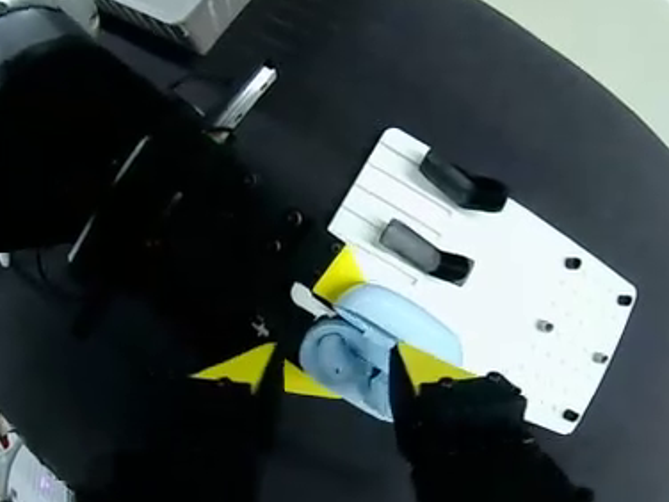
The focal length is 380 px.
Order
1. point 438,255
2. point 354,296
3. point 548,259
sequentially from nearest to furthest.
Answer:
1. point 354,296
2. point 438,255
3. point 548,259

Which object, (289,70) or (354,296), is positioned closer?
(354,296)

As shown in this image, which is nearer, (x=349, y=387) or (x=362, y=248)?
(x=349, y=387)

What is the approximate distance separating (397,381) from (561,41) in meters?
0.39

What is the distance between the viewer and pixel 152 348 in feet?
0.91

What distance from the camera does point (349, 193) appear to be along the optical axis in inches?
11.24

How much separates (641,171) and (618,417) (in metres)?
0.26

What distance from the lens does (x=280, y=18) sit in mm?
292

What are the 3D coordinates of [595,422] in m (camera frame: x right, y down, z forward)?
(0.252, 0.179, 0.278)

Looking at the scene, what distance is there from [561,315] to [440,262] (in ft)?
0.43

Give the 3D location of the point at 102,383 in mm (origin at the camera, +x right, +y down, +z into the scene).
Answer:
(-207, 124, 276)

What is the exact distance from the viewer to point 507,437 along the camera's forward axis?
7.2 cm

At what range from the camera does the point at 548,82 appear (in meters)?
0.29

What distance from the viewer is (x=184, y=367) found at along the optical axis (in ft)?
0.91

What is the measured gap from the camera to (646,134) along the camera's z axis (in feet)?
0.96

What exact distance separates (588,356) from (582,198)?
147 millimetres

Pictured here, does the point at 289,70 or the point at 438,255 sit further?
the point at 289,70

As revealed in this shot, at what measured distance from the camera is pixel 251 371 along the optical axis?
0.307ft

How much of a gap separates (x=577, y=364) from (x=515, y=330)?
8.0 centimetres

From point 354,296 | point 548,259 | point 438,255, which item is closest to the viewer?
point 354,296

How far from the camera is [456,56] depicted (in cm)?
29.3

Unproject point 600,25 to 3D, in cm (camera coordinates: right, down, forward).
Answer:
(31.2, -25.5, 29.8)

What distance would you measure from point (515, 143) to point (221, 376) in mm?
298
